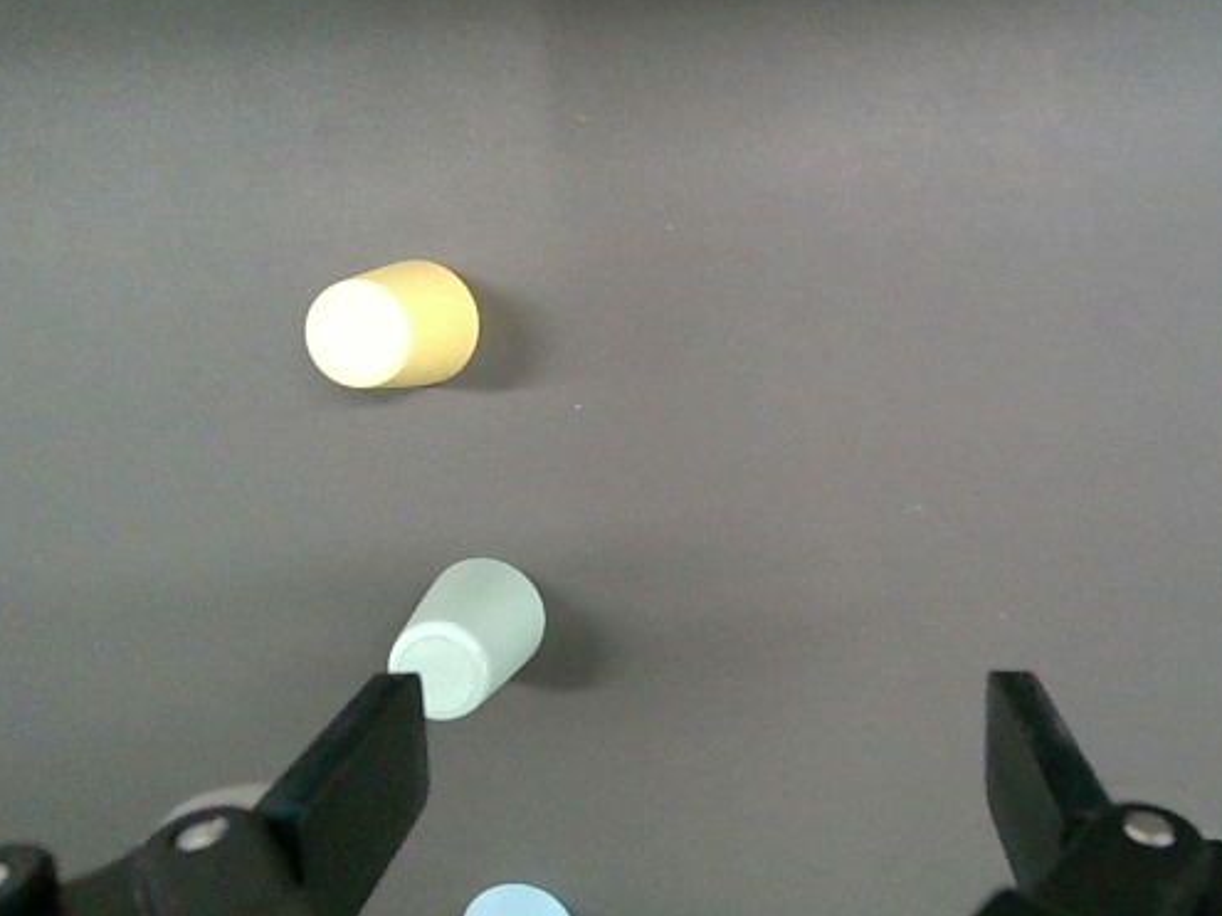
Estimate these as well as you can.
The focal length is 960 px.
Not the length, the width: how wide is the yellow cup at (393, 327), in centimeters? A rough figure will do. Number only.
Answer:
7
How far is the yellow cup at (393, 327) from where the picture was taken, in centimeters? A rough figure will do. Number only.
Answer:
50
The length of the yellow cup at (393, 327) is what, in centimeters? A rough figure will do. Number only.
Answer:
10
